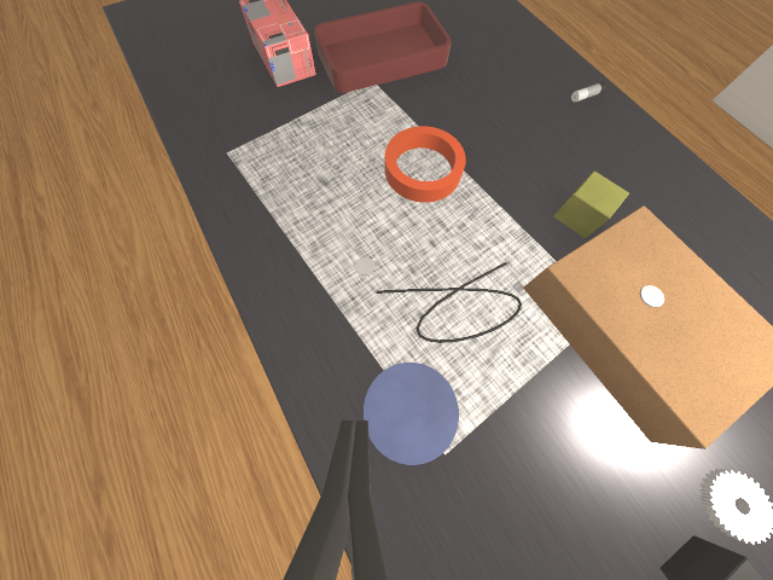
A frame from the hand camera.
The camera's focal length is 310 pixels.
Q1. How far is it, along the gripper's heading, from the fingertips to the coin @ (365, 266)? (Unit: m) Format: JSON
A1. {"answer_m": 0.256}

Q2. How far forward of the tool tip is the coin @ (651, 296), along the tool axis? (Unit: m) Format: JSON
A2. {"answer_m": 0.179}

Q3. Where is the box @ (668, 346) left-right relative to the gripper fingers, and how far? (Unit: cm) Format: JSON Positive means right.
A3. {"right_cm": 26.7}

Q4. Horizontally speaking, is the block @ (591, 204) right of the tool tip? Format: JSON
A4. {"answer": true}

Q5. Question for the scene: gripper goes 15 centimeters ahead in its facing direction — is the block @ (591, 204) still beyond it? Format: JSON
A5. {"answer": true}

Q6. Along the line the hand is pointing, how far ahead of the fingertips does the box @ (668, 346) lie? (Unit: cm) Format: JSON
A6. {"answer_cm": 15.2}

